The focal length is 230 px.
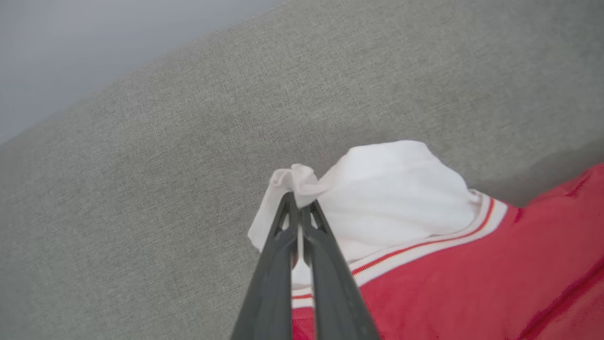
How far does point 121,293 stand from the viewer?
0.177 m

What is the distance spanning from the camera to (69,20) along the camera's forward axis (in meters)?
0.214

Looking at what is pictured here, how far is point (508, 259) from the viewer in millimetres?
171

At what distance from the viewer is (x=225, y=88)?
0.193 metres

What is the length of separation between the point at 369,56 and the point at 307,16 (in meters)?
0.066

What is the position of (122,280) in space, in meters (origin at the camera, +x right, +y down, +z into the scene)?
(-0.144, 0.080, 0.178)

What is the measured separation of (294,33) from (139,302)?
255mm

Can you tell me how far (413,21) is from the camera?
19.6 centimetres

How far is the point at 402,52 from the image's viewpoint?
0.192m

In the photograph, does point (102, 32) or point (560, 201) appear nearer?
point (560, 201)

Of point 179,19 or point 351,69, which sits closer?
point 351,69

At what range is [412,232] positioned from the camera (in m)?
0.162

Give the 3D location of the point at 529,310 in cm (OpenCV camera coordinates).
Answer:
(17.5, 10.2, 16.9)

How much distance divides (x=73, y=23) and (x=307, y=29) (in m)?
0.242

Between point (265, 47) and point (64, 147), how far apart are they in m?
0.196

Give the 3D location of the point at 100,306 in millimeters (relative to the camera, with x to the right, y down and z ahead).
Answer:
(-164, 103, 177)

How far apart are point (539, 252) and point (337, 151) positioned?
6.82 inches

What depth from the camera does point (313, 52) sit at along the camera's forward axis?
195 millimetres

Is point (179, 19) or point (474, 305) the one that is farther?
point (179, 19)

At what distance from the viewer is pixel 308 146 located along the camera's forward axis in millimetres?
183

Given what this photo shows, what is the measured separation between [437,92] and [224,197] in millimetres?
191
